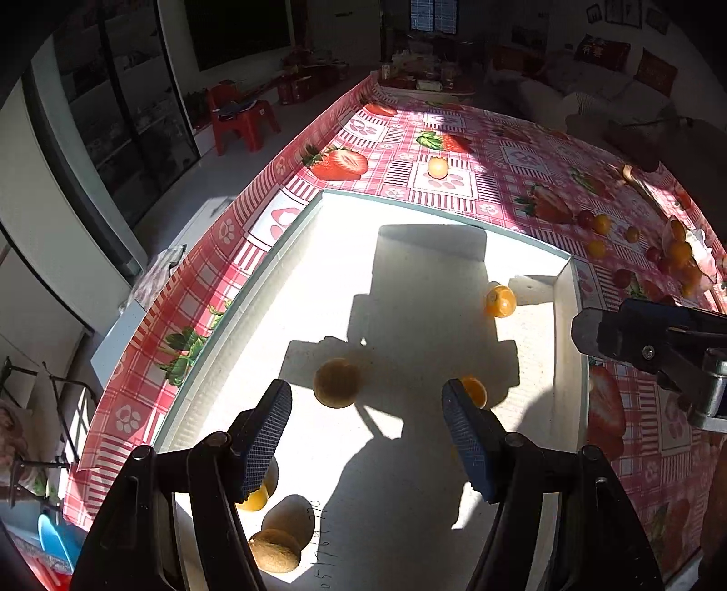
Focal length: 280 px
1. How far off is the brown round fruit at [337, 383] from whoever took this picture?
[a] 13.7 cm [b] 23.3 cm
a
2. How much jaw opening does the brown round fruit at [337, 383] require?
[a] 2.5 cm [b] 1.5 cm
a
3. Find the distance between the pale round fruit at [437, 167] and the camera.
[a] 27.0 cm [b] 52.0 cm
a
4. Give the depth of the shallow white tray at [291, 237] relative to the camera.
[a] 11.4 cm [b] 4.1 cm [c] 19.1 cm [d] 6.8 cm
c
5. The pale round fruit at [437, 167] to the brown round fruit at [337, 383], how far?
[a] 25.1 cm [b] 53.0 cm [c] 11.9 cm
a
